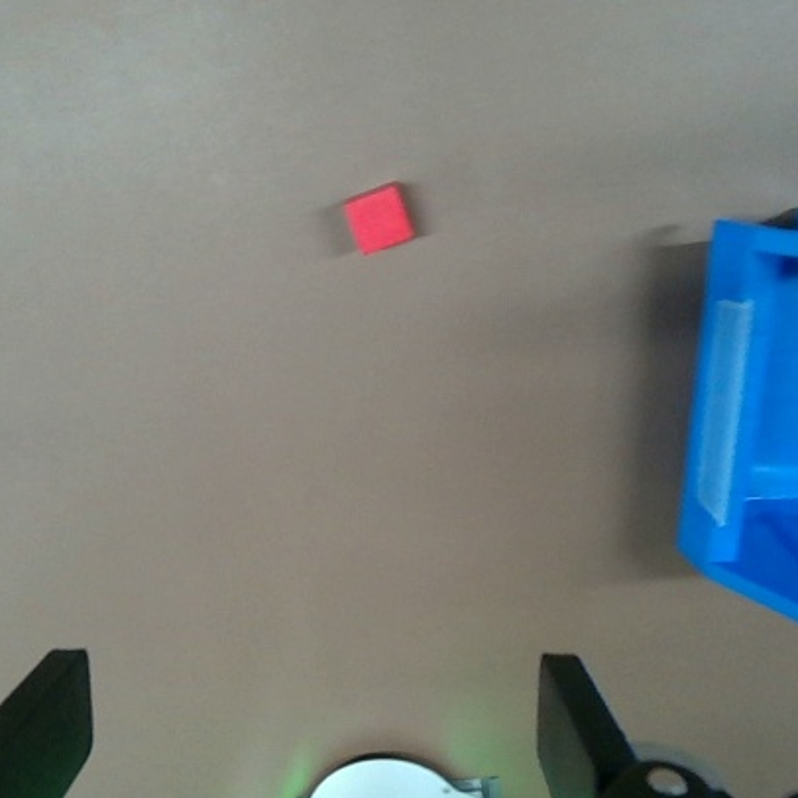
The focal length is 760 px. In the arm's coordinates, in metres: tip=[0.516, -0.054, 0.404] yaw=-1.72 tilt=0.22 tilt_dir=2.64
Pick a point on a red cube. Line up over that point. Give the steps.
Red cube: at (378, 221)
Where the gripper would land: (389, 340)
Gap right in the image ≈ -0.006 m
Gap up in the image ≈ 0.085 m
Image right, in the arm's axes = (cos(yaw), sin(yaw)) = (cos(-1.72), sin(-1.72)) = (-0.149, -0.989)
Image up, in the arm's axes = (-sin(yaw), cos(yaw)) = (0.989, -0.149)
Move = gap right × image right + gap up × image up = -0.006 × (-0.149, -0.989) + 0.085 × (0.989, -0.149) = (0.085, -0.007) m
Goal = tip + move = (0.516, -0.054) + (0.085, -0.007) = (0.601, -0.061) m
Length of the move = √(0.085² + (-0.007)²) = 0.085 m
Lined up before moving (within 0.02 m)? 0.085 ≥ 0.02, so no
